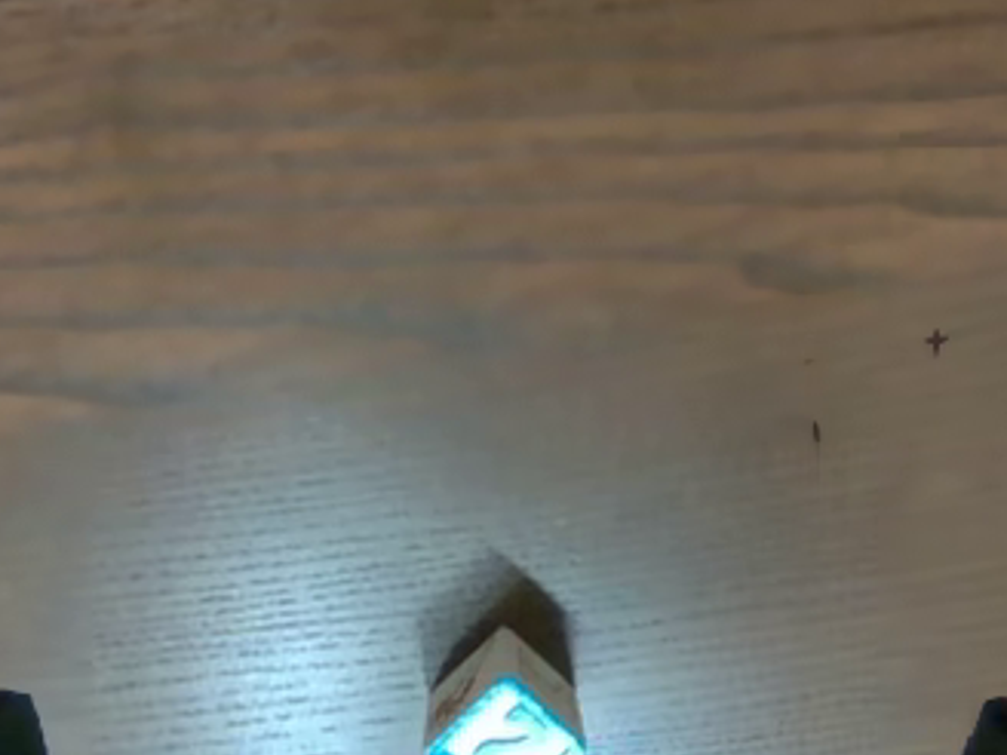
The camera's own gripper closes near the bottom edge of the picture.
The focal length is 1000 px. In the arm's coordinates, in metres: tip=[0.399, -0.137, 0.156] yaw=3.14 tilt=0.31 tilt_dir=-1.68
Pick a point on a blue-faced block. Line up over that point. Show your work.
Blue-faced block: pixel (508, 722)
Where the gripper would land: (467, 435)
Error right in the image ≈ 0.010 m
Error up in the image ≈ -0.065 m
Image right, in the arm's axes = (cos(yaw), sin(yaw)) = (cos(3.14), sin(3.14)) = (-1.000, 0.002)
Image up, in the arm's axes = (-sin(yaw), cos(yaw)) = (-0.002, -1.000)
Move = error right · image right + error up · image up = 0.010 · (-1.000, 0.002) + (-0.065) · (-0.002, -1.000) = (-0.010, 0.065) m
Goal = tip + move = (0.399, -0.137) + (-0.010, 0.065) = (0.389, -0.072) m
Length of the move = √((-0.010)² + 0.065²) = 0.066 m
Lined up already (within 0.02 m)? 0.066 ≥ 0.02, so no
